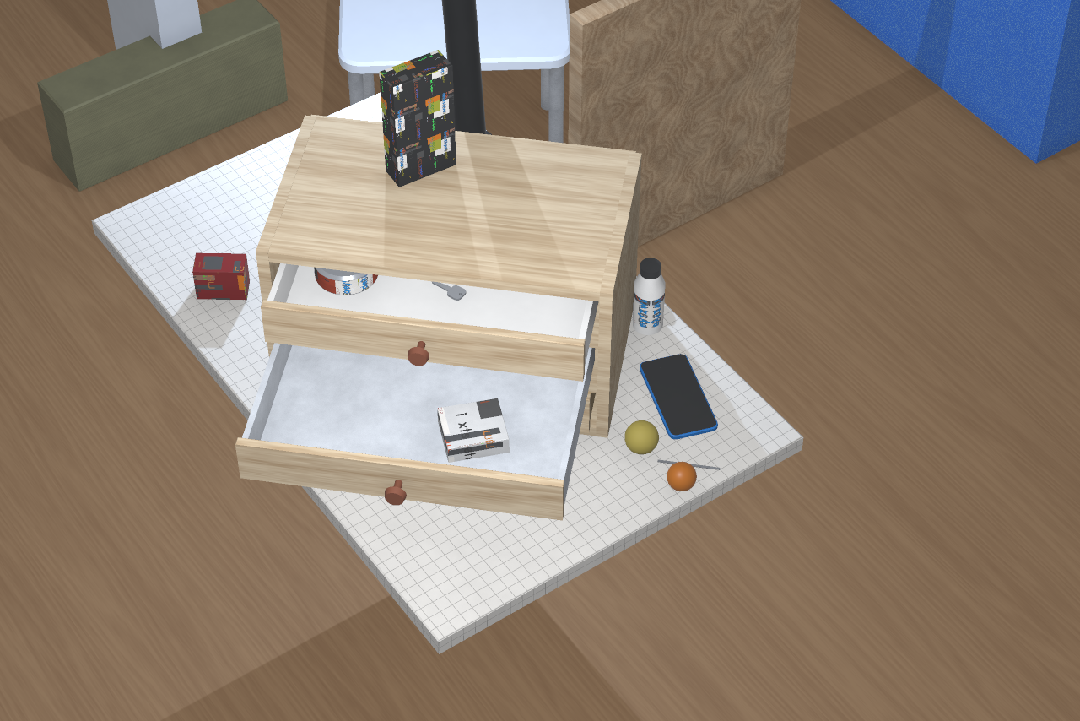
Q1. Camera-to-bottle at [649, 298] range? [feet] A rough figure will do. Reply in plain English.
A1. Looks like 10 feet.

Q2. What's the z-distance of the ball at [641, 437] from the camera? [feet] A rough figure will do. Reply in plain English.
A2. Approximately 10 feet.

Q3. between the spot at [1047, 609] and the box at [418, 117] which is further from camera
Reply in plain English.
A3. My answer is the spot at [1047, 609].

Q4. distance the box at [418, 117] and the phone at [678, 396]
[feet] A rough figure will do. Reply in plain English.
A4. 2 feet

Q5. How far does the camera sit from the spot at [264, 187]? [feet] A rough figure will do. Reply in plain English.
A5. Maybe 11 feet.

